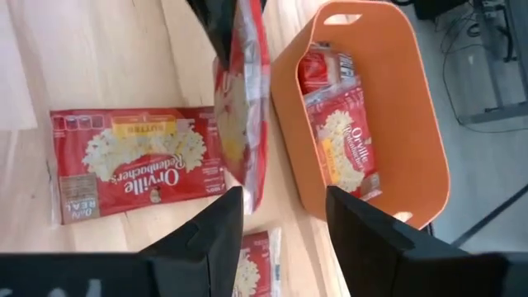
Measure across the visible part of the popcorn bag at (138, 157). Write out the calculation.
Physical size ~ 9.8 cm
Endpoints: (133, 109), (143, 205)
Apparent size = sqrt((143 - 133)**2 + (205 - 109)**2) = 97 px
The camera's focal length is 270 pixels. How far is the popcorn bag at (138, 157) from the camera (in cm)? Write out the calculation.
Depth = focal length * physical size / apparent size = 270 * 9.8 / 97 = 27.3 cm
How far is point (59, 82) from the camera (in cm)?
25.5
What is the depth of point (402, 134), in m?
0.40
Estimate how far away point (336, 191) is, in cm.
9.9
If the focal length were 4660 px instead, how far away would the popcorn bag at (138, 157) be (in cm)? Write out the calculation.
Depth = focal length * physical size / apparent size = 4660 * 9.8 / 97 = 470.8 cm
